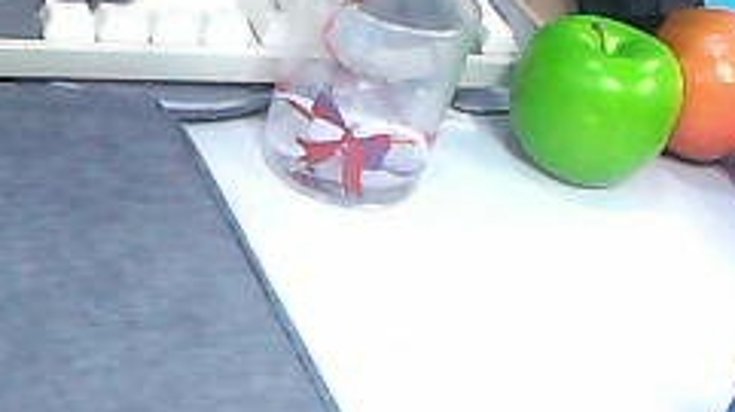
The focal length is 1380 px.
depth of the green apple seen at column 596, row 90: 63 centimeters
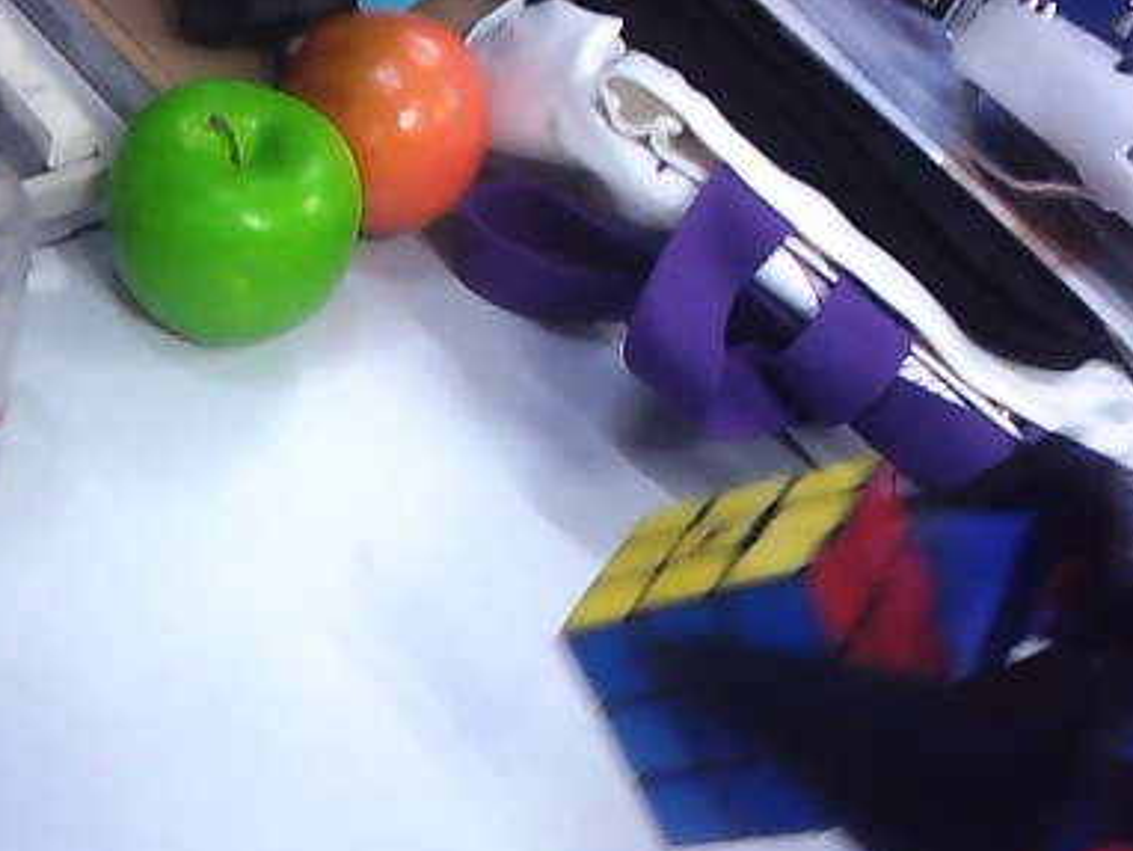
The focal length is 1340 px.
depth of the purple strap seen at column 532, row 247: 47 centimeters
